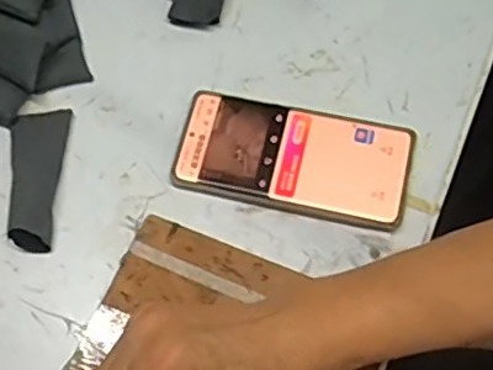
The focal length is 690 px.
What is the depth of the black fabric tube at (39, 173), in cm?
47.4
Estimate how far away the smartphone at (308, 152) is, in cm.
48.2
